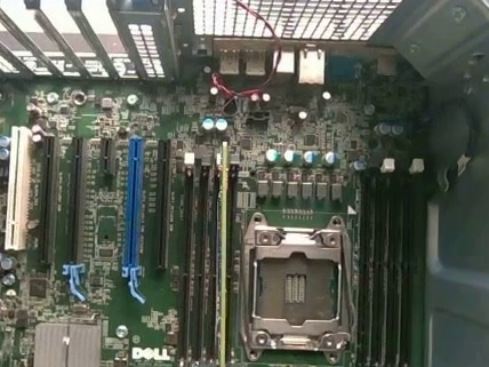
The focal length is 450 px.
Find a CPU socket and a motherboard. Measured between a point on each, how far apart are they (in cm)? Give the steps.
CPU socket: pixel (296, 269), depth ~ 31.7 cm
Motherboard: pixel (184, 232), depth ~ 32.2 cm
Offset in the image plane ~ 8.3 cm
Depth offset = 32.2 - 31.7 = 0.5 cm
Total distance = sqrt(offset in the image plane**2 + depth offset**2) = sqrt(8.3**2 + 0.5**2) = 8.3 cm
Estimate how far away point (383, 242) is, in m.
0.32
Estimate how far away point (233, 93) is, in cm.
32.1
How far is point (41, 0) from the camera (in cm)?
22.0
